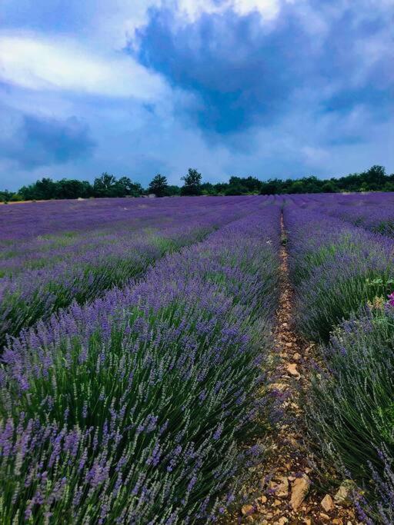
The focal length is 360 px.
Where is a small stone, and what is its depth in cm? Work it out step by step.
Location: (299, 491)
Endpoints: (293, 510), (305, 474)
Size in pixels = sqrt((305 - 293)^2 + (510 - 474)^2) = 38 px
Physical size ≈ 12.0 cm
Depth = focal length * physical size / size in pixels = 360 * 12.0 / 38 = 113.7 cm
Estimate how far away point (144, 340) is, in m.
1.153
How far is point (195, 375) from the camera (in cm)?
114.7
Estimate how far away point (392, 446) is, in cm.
113.1
